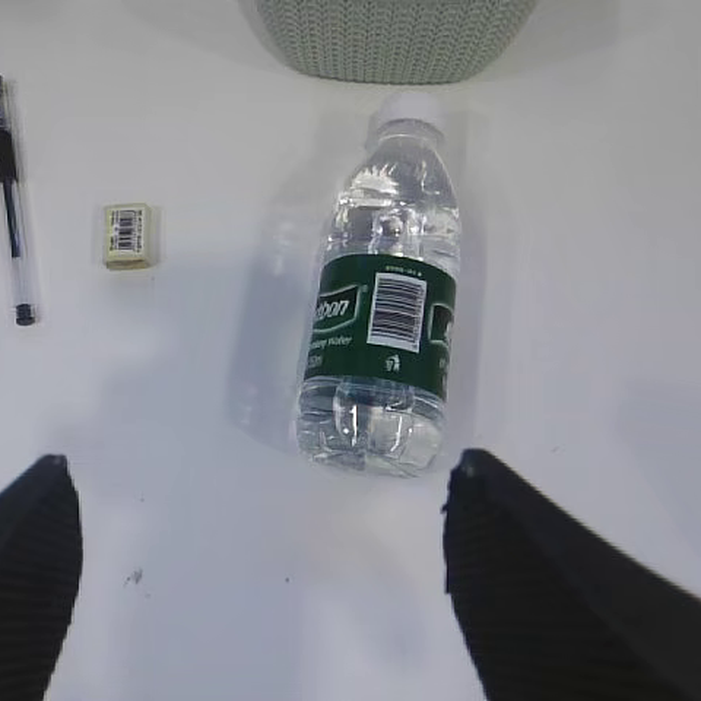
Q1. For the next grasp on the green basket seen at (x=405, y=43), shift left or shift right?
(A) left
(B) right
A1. B

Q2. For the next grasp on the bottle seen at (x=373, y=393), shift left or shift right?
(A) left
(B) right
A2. B

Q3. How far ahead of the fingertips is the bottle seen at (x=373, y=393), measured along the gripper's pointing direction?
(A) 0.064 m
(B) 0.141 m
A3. B

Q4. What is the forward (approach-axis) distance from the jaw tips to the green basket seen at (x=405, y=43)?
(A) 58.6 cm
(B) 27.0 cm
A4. B

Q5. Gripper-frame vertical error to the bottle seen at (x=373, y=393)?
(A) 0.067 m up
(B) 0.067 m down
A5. B

